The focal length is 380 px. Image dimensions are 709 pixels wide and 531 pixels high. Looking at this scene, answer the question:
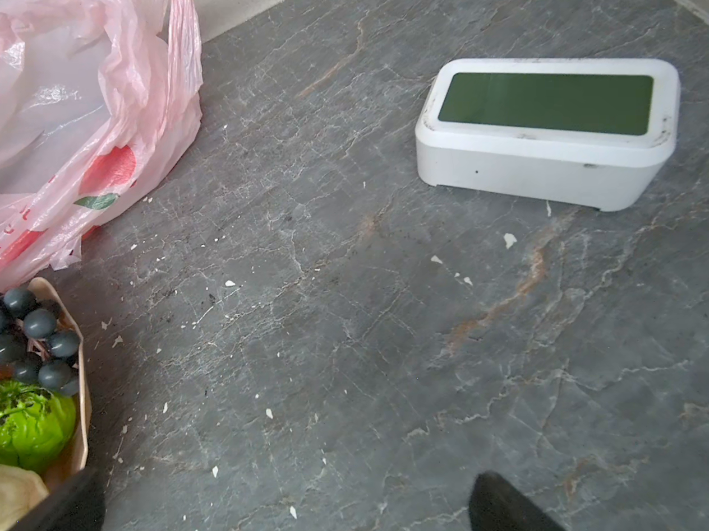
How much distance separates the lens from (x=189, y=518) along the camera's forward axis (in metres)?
0.23

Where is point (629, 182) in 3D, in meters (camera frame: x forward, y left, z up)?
(0.246, -0.152, 0.044)

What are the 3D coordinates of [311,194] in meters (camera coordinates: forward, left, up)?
(0.324, 0.041, 0.057)

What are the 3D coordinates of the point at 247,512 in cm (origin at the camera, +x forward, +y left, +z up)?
(22.6, 6.8, -14.5)

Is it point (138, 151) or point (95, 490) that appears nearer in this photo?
point (95, 490)

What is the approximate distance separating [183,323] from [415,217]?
201 millimetres

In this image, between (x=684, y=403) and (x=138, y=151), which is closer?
(x=684, y=403)

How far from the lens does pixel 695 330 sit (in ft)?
0.77

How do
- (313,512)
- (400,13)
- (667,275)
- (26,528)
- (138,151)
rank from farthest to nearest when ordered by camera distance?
(400,13) → (138,151) → (667,275) → (313,512) → (26,528)

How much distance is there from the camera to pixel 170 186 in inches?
14.35

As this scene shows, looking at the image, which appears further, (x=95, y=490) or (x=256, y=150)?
(x=256, y=150)

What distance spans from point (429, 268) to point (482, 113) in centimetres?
10.0

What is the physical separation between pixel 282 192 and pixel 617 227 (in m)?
0.24

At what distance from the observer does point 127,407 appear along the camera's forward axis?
0.881 ft

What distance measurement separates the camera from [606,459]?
21.5 centimetres

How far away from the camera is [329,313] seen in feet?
0.90

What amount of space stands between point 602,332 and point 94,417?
0.36 m

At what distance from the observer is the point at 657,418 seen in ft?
0.72

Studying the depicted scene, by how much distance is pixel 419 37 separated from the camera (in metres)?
0.38

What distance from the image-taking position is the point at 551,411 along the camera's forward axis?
0.23m

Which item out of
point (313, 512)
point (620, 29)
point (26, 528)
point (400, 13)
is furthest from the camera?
point (400, 13)

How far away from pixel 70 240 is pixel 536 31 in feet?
1.42

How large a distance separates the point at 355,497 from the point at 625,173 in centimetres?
22.9
